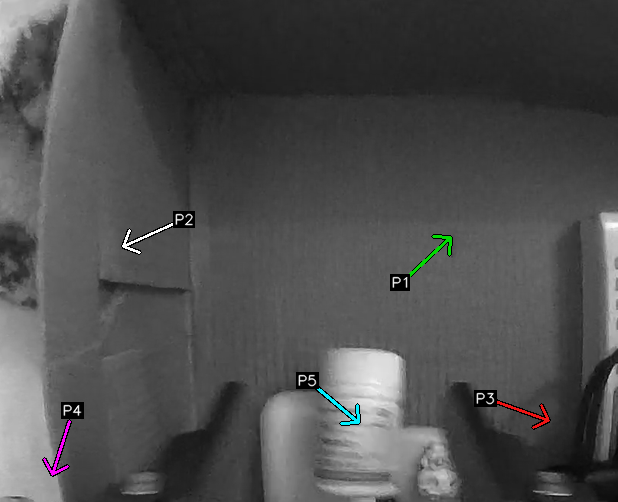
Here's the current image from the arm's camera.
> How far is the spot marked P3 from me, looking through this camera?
The spot marked P3 appears at a camera distance of 6.8 in.
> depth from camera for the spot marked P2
The z-distance from the camera to the spot marked P2 is 4.8 in.
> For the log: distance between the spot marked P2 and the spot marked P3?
The spot marked P3 lies at a distance from the spot marked P2 of about 6.9 in.
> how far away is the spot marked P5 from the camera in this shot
The spot marked P5 appears at a camera distance of 5.5 in.
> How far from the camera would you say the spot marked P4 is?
The depth of the spot marked P4 is 6.8 in.
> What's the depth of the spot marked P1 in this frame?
Judging by eye, the spot marked P1 is 7.2 in from the camera.
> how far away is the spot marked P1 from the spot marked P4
The actual distance between the spot marked P4 and the spot marked P1 is close to 8.0 in.
